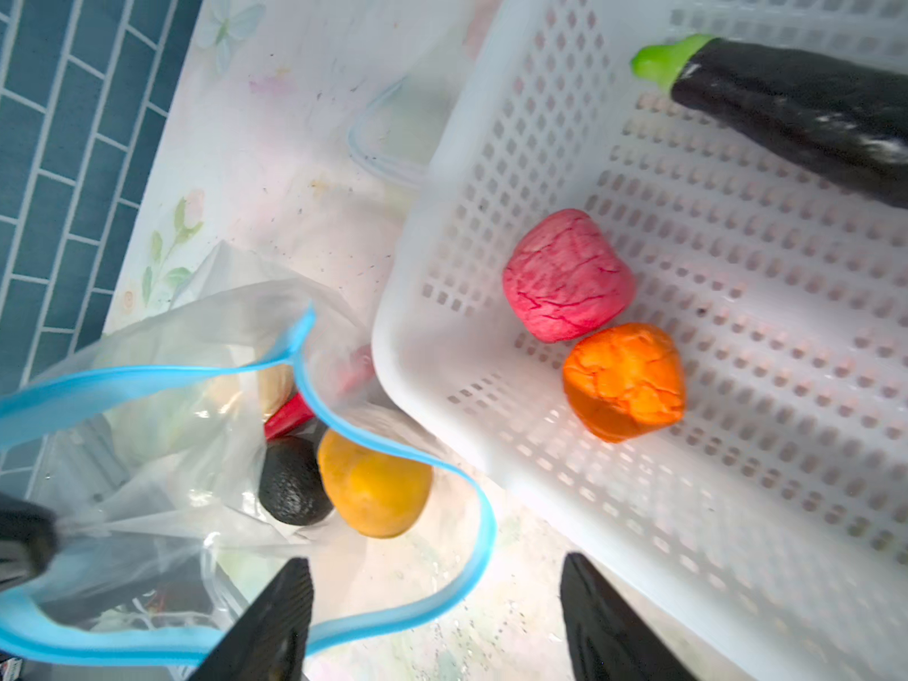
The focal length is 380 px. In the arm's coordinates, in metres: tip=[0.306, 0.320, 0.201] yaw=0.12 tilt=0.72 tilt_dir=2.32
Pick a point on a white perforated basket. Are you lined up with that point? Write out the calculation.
White perforated basket: at (778, 516)
Spot straight below the gripper: (510, 498)
Gap right in the image ≈ 0.118 m
Gap up in the image ≈ -0.019 m
Image right, in the arm's axes = (cos(yaw), sin(yaw)) = (cos(0.12), sin(0.12)) = (0.993, 0.120)
Image up, in the arm's axes = (-sin(yaw), cos(yaw)) = (-0.120, 0.993)
Move = gap right × image right + gap up × image up = 0.118 × (0.993, 0.120) + (-0.019) × (-0.120, 0.993) = (0.119, -0.005) m
Target = tip + move = (0.306, 0.320) + (0.119, -0.005) = (0.425, 0.315) m
Length of the move = √(0.119² + (-0.005)²) = 0.119 m
Lined up (within 0.02 m)? 0.119 ≥ 0.02, so no
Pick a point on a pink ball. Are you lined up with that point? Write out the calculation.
Pink ball: at (570, 285)
Spot straight below the gripper: (510, 498)
Gap right in the image ≈ 0.024 m
Gap up in the image ≈ 0.095 m
Image right, in the arm's axes = (cos(yaw), sin(yaw)) = (cos(0.12), sin(0.12)) = (0.993, 0.120)
Image up, in the arm's axes = (-sin(yaw), cos(yaw)) = (-0.120, 0.993)
Move = gap right × image right + gap up × image up = 0.024 × (0.993, 0.120) + 0.095 × (-0.120, 0.993) = (0.012, 0.097) m
Target = tip + move = (0.306, 0.320) + (0.012, 0.097) = (0.318, 0.417) m
Length of the move = √(0.012² + 0.097²) = 0.098 m
Lined up (within 0.02 m)? 0.098 ≥ 0.02, so no
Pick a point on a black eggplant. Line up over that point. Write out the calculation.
Black eggplant: at (869, 126)
Spot straight below the gripper: (510, 498)
Gap right in the image ≈ 0.145 m
Gap up in the image ≈ 0.151 m
Image right, in the arm's axes = (cos(yaw), sin(yaw)) = (cos(0.12), sin(0.12)) = (0.993, 0.120)
Image up, in the arm's axes = (-sin(yaw), cos(yaw)) = (-0.120, 0.993)
Move = gap right × image right + gap up × image up = 0.145 × (0.993, 0.120) + 0.151 × (-0.120, 0.993) = (0.126, 0.167) m
Target = tip + move = (0.306, 0.320) + (0.126, 0.167) = (0.432, 0.487) m
Length of the move = √(0.126² + 0.167²) = 0.209 m
Already lined up (within 0.02 m)? 0.209 ≥ 0.02, so no
